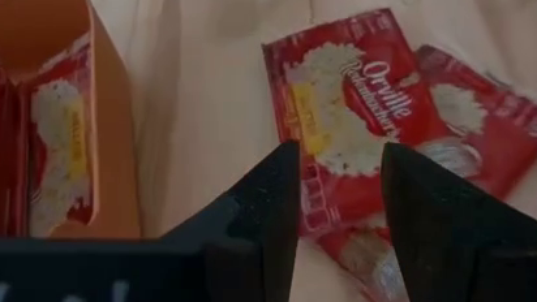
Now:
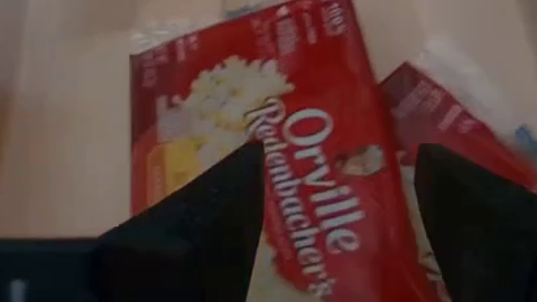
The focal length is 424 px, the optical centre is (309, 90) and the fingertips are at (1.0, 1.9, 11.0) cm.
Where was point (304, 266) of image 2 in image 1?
[383, 126]
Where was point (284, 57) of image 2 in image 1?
[358, 41]
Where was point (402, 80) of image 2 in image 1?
[424, 51]
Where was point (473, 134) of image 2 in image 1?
[463, 71]
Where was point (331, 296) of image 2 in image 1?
[399, 135]
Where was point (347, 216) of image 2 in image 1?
[403, 103]
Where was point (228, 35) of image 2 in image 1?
[323, 32]
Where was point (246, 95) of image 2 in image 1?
[338, 58]
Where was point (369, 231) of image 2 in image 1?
[415, 106]
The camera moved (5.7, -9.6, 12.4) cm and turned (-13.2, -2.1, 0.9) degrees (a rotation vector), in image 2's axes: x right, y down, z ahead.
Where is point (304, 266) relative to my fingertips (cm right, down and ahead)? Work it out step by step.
Match in image 1: (383, 126)
Lens distortion: small
With the camera's turn undone = (383, 126) rotated by (13.2, 2.1, -0.9) degrees = (400, 26)
Disparity in y = 26 − 266 = -240 px
Pixels from centre = 26 − 90 = -64 px
Depth = (focal length × move down − pixels from centre × move ahead) / disparity = (424 × (-9.6) − (-64) × 12.4) / (-240) = (-4070.4 − (-793.6)) / (-240) = -3276.8 / (-240) = 13.7 cm
Right of the camera = (x − centre x) × depth / focal length = (304 − 309) × 13.7 / 424 = -0.2 cm
Down from the camera = (y − centre y) × depth / focal length = (266 − 90) × 13.7 / 424 = 5.7 cm
From the fingertips = (right, down, depth) − fingertips = (-0.2, 5.7, 13.7) − (1.0, 1.9, 11.0) = (-1.2, 3.8, 2.7) cm
Would closing now pinch that exact spot? no
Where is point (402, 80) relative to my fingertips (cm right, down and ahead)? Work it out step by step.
Match in image 1: (424, 51)
Lens distortion: small
With the camera's turn undone = (424, 51) rotated by (13.2, 2.1, -0.9) degrees = (446, -55)
Disparity in y = -55 − 80 = -135 px
Pixels from centre = -55 − 90 = -145 px
Depth = (focal length × move down − pixels from centre × move ahead) / disparity = (424 × (-9.6) − (-145) × 12.4) / (-135) = (-4070.4 − (-1798)) / (-135) = -2272.4 / (-135) = 16.8 cm
Right of the camera = (x − centre x) × depth / focal length = (402 − 309) × 16.8 / 424 = 3.7 cm
Down from the camera = (y − centre y) × depth / focal length = (80 − 90) × 16.8 / 424 = -0.4 cm
From the fingertips = (right, down, depth) − fingertips = (3.7, -0.4, 16.8) − (1.0, 1.9, 11.0) = (2.7, -2.3, 5.8) cm
Would closing now pinch that exact spot? no
